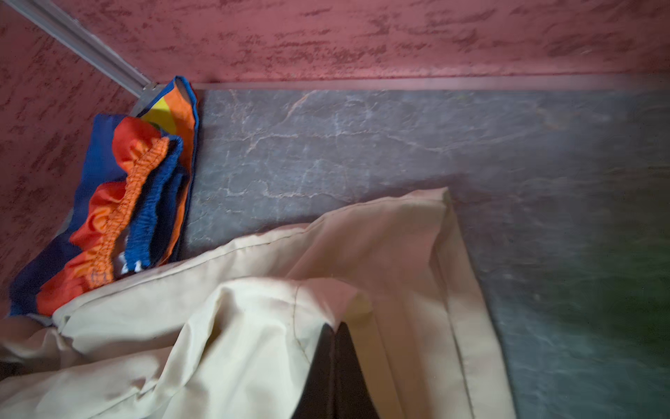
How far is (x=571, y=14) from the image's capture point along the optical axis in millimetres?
165

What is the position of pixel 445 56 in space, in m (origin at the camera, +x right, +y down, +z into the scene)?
(0.110, -0.133, 0.226)

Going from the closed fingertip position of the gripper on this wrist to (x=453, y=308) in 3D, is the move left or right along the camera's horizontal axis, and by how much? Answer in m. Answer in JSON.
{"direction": "right", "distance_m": 0.085}

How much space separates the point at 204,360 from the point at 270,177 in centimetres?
17.0

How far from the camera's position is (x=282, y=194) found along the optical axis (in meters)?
0.257

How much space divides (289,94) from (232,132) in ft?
0.312

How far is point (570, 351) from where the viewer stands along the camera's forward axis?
0.443ft

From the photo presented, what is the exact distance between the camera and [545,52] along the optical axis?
0.193m

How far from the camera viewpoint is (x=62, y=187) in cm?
47.7

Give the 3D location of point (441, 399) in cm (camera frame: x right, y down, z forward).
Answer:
(6.9, 11.3, 14.5)

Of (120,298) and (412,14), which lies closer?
(412,14)

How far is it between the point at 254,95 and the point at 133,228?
0.719ft

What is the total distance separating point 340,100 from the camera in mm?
271

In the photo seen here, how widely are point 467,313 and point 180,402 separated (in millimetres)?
223

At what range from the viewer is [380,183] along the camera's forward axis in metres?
0.216

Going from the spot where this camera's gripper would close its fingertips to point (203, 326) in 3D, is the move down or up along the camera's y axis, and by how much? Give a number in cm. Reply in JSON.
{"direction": "down", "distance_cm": 3.5}

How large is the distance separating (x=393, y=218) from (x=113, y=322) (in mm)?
292

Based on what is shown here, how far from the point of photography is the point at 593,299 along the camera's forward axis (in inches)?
5.44

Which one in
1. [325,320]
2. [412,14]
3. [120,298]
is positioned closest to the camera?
[325,320]

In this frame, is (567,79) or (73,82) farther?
(73,82)

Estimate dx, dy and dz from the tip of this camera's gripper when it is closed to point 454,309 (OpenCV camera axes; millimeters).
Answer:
(85, 17, 65)

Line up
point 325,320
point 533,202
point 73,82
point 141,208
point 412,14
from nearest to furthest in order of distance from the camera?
point 325,320 → point 533,202 → point 412,14 → point 141,208 → point 73,82

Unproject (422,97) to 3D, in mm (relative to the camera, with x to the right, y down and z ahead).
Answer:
(90, -98, 231)

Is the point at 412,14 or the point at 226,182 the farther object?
the point at 226,182

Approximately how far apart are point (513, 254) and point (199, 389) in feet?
0.817

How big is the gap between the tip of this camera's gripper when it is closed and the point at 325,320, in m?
0.007

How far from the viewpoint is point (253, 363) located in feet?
0.545
